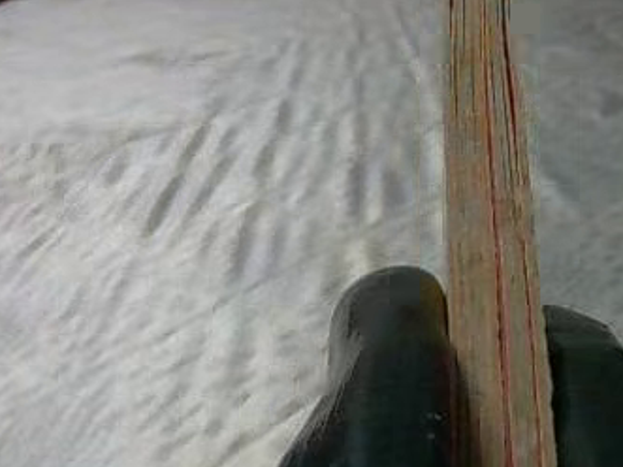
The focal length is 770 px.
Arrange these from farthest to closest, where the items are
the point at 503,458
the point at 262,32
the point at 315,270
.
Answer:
the point at 262,32
the point at 315,270
the point at 503,458

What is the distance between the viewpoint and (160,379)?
0.385m

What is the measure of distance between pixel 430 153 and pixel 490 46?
0.522 meters

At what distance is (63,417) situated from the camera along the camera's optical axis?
37.1 centimetres

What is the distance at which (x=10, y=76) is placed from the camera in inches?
38.47

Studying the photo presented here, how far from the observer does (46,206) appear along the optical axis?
59.9 centimetres

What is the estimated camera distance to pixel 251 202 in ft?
1.856

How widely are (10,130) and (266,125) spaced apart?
24.9 cm

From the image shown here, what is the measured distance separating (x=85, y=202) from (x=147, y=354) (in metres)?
0.226

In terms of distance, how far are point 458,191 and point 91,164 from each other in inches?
24.17

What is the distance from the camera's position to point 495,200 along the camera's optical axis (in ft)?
0.261

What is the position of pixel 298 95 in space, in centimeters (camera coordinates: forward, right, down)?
(79.0, -1.2, -13.8)

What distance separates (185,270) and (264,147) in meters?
0.207

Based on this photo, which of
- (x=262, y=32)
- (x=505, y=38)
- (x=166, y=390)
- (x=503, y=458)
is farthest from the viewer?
(x=262, y=32)

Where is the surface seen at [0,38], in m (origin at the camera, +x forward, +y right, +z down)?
(1.188, -0.438, -0.276)

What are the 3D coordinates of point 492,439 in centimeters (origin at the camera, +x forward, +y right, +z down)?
(6.6, 1.6, 1.8)

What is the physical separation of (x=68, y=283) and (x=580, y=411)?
454 mm

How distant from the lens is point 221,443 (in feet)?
1.109

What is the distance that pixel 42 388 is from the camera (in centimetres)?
39.3

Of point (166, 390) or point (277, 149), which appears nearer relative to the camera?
point (166, 390)

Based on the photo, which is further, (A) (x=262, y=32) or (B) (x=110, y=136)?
(A) (x=262, y=32)

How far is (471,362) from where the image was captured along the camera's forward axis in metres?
0.073
